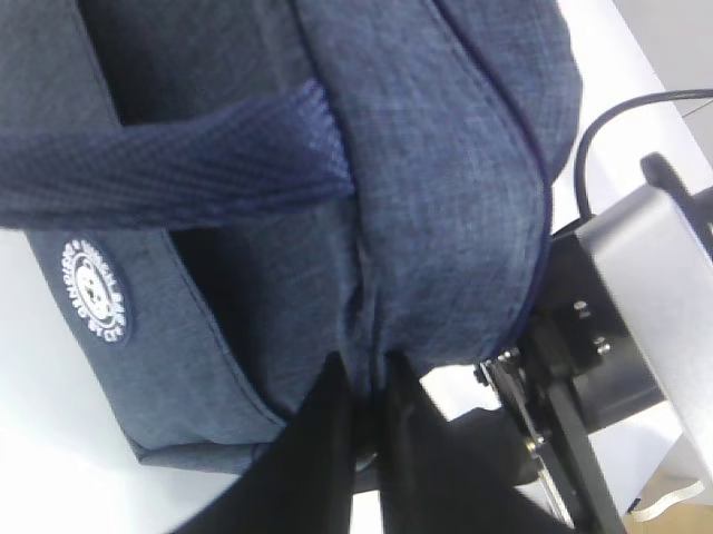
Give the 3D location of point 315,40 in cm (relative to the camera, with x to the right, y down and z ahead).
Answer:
(-0.6, -3.1, 8.1)

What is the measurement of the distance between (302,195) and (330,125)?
0.011 m

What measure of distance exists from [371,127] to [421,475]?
50 mm

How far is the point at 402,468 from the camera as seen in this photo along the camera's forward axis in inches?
3.01

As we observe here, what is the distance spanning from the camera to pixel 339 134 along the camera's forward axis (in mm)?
83

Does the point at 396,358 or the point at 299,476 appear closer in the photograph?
the point at 299,476

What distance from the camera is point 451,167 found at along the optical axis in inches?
3.52

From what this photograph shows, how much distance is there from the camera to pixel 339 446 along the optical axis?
8.3cm

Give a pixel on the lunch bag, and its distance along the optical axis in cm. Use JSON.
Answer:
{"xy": [447, 224], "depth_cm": 9.0}

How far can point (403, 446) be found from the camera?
8.1 cm

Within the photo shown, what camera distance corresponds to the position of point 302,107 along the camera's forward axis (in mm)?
80

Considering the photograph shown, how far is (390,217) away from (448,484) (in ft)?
0.128

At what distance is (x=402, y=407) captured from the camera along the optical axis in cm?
9.1

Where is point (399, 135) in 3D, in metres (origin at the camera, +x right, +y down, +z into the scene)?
(0.007, -0.018, 0.085)

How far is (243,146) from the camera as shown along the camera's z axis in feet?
0.262

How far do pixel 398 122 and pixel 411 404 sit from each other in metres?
0.046
